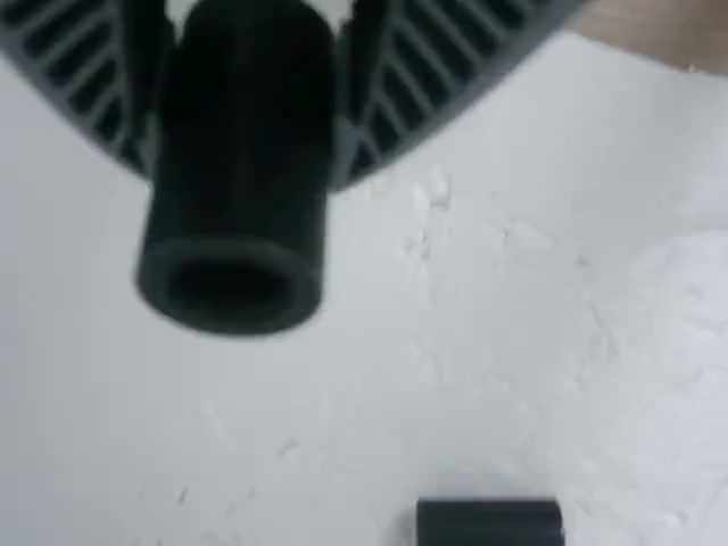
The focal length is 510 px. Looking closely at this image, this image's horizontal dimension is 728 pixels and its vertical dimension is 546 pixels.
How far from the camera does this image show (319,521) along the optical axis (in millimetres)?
264

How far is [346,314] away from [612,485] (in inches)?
6.53

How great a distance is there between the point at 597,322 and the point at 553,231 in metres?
0.053

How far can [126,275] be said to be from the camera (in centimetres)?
26.3

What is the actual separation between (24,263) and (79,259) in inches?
1.07

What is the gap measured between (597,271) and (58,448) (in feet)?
0.958

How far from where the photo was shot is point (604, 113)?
273 mm

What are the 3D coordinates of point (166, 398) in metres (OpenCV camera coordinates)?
(-0.106, 0.064, 0.263)

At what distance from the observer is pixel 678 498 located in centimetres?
27.2

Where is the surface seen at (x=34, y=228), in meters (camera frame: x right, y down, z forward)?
(-0.173, -0.023, 0.261)

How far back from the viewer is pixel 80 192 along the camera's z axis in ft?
0.860

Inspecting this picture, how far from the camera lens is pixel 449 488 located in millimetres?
267

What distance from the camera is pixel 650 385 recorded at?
0.271 meters

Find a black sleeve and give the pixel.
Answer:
(232,216)

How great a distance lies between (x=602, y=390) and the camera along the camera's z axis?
0.271 meters
